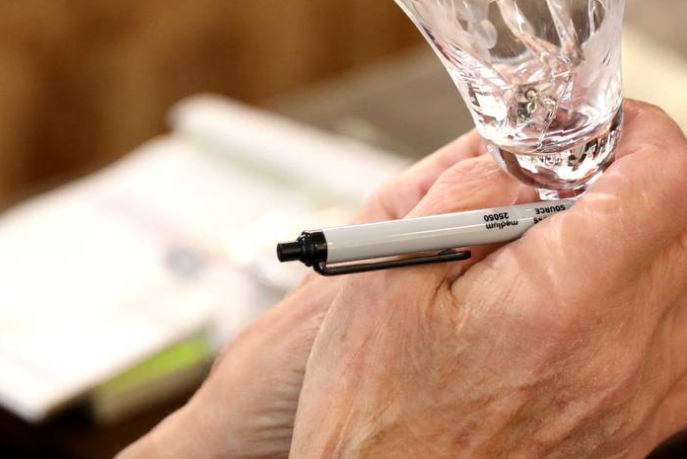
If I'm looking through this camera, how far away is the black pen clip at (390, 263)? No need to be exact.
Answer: 23 in
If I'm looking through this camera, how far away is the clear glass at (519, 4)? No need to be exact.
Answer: 23 in
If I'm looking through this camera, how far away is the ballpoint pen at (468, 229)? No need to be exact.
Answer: 23 in
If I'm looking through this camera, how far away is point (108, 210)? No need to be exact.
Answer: 36 in
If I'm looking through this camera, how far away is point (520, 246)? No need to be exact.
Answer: 23 in
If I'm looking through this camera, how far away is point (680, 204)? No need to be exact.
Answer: 23 in
